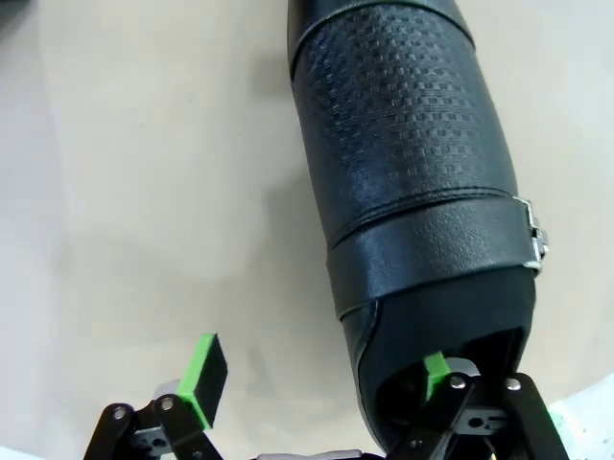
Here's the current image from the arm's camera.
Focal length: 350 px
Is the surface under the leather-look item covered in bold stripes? No, it's plain.
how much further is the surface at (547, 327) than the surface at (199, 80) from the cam approx. 62 mm
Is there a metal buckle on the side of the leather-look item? Yes, on its strap.
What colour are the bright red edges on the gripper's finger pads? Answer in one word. Green
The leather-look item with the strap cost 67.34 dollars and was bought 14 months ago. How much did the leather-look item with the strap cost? It cost 67.34 dollars.
